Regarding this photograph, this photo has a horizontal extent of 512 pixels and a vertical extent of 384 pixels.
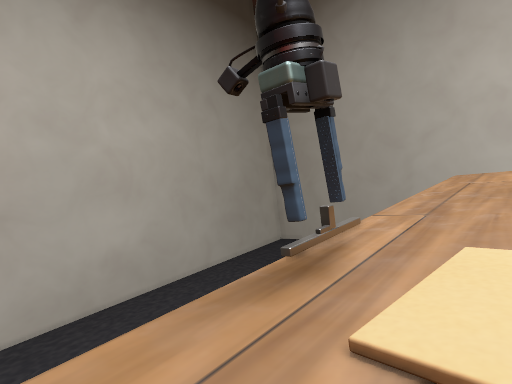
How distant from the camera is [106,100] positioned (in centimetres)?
246.9

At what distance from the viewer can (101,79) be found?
2.450 metres

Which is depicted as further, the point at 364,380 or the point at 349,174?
the point at 349,174

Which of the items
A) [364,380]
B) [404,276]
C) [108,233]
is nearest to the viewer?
[364,380]

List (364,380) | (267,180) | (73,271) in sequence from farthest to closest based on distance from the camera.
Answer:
(267,180) → (73,271) → (364,380)

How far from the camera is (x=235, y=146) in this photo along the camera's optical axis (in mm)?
3520

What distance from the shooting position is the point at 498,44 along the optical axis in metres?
2.494

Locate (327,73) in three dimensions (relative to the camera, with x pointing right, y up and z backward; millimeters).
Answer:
(67, 112, -307)

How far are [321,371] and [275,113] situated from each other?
0.216 m

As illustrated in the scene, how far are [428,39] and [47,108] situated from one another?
3.018 m

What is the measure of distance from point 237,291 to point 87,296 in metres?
2.422

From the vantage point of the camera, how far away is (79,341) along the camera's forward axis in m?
1.887

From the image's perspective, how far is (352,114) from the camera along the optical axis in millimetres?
3288

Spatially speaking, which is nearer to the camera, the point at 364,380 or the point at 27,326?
the point at 364,380

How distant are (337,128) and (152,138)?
6.098ft

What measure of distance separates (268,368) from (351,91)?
11.266 ft

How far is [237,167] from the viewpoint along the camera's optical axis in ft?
11.562

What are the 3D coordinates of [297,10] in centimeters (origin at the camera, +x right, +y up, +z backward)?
(3.9, 17.1, -30.8)

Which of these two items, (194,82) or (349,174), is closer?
(194,82)

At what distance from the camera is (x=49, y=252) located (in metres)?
2.119

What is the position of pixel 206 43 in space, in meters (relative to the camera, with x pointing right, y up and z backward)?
(-0.499, 1.498, -3.289)

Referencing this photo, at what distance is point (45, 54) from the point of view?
217.2cm

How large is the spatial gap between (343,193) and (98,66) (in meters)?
2.600
